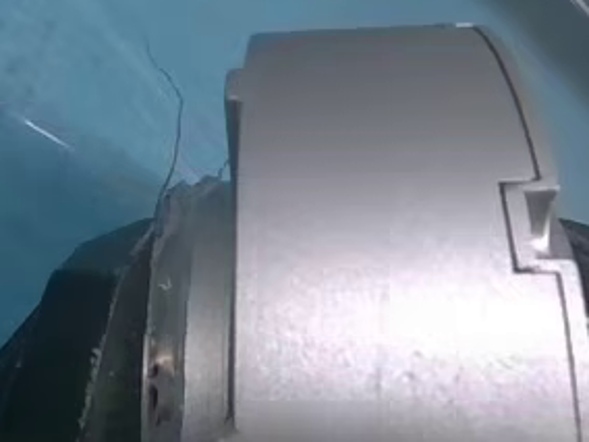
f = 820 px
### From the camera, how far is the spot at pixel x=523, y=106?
It's roughly 8.3 centimetres from the lens.

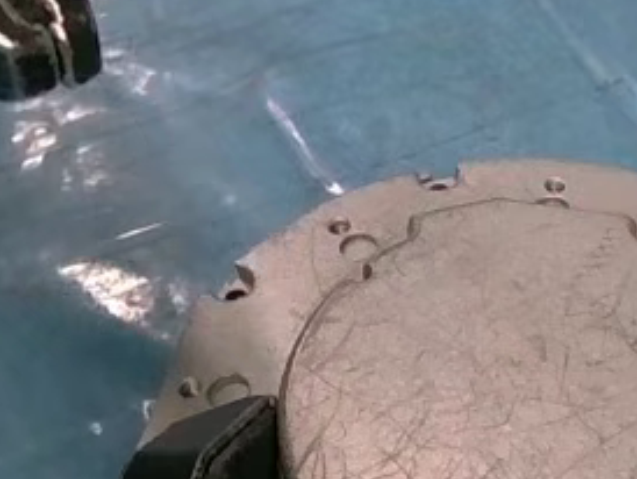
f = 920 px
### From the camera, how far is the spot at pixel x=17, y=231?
It's roughly 19.5 centimetres from the lens.

